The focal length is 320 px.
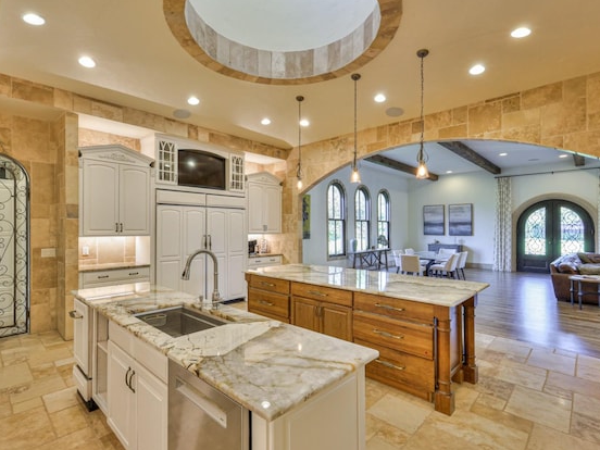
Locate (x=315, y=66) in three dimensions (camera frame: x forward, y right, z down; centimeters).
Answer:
(355, 17, -175)

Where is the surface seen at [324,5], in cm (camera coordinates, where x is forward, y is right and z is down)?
(310, 23, -212)

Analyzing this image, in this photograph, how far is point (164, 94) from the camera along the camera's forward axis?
12.5 feet

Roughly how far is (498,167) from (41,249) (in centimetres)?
1130

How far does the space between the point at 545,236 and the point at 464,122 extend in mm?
7828

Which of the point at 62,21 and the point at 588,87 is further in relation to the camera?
the point at 588,87

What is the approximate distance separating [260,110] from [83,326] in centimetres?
340

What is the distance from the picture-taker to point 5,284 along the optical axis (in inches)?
149

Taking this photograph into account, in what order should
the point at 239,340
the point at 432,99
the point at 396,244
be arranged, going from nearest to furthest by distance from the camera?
the point at 239,340 < the point at 432,99 < the point at 396,244

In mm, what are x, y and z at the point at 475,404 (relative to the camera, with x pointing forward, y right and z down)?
(2529, 1345, 1387)

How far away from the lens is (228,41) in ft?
10.7

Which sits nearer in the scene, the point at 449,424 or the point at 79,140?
the point at 449,424

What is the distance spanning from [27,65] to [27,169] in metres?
1.40

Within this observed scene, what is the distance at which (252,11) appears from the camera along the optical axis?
310 cm

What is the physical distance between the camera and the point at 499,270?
10186 mm

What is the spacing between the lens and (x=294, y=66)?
142 inches

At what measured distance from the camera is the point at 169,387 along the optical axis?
1365mm

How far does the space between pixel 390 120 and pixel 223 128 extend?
8.50 ft

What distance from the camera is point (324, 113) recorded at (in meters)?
4.61

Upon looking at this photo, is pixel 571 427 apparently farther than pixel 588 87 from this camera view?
No

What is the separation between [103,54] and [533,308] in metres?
7.01

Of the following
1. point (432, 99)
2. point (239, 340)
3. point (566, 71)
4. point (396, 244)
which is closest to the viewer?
point (239, 340)

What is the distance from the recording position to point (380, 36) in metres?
2.83
